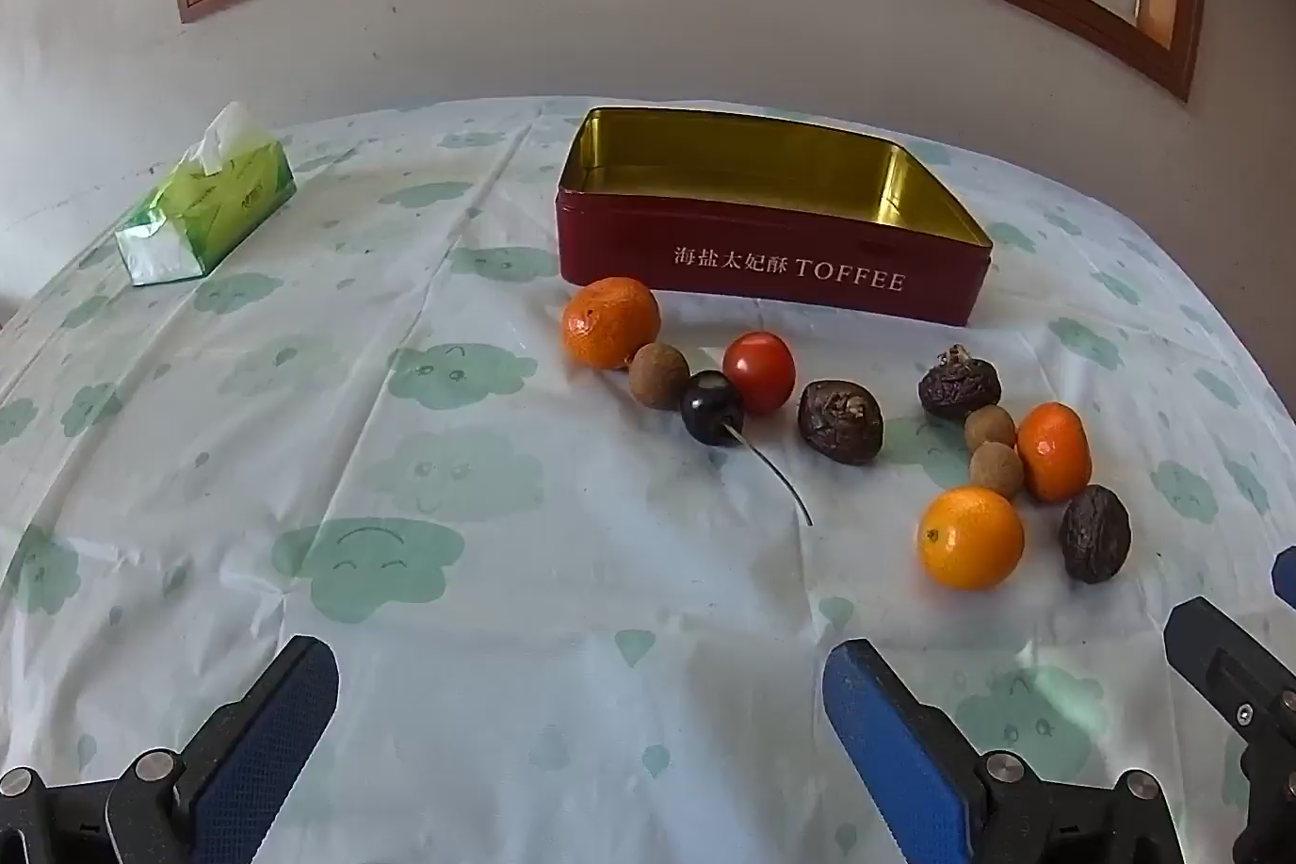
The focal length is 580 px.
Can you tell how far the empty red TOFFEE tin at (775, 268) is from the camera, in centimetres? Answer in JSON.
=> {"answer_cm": 26}
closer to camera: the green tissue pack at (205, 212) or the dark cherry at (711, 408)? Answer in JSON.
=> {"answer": "dark cherry"}
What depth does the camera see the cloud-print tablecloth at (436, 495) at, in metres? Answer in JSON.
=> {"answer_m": 0.20}
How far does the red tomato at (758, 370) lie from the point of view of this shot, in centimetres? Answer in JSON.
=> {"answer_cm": 21}
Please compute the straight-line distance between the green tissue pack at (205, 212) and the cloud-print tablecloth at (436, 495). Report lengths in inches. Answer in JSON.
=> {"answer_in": 12}
